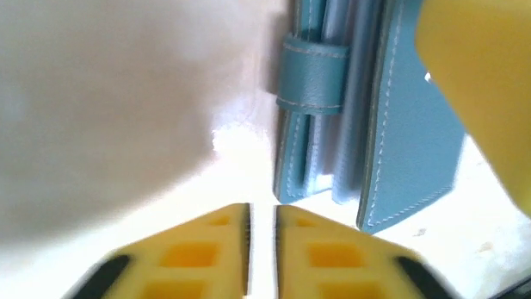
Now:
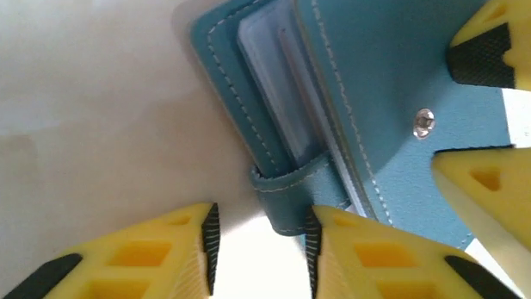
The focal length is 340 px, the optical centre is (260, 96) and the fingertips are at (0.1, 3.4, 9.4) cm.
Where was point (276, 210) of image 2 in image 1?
[289, 75]
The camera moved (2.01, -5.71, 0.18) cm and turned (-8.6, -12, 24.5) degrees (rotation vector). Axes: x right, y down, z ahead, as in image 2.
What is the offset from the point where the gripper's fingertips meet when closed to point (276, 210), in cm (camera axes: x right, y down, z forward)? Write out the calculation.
Match in image 1: (289, 75)
Lens distortion: small
Without the rotation = (289, 75) rotated by (8.6, 12, -24.5) degrees = (339, -4)
Shift in y = -4 − 210 = -214 px
Pixels from centre = -4 − 96 = -100 px
Depth = (focal length × move down − pixels from centre × move ahead) / shift = (340 × (-5.71) − (-100) × 0.18) / (-214) = (-1941.4 − (-18)) / (-214) = -1923.4 / (-214) = 9.0 cm
Right of the camera = (x − centre x) × depth / focal length = (276 − 260) × 9.0 / 340 = 0.4 cm
Down from the camera = (y − centre y) × depth / focal length = (210 − 96) × 9.0 / 340 = 3.0 cm
Offset = (right, down, depth) − fingertips = (0.4, 3.0, 9.0) − (0.1, 3.4, 9.4) = (0.3, -0.4, -0.4) cm
Between the fingers? yes
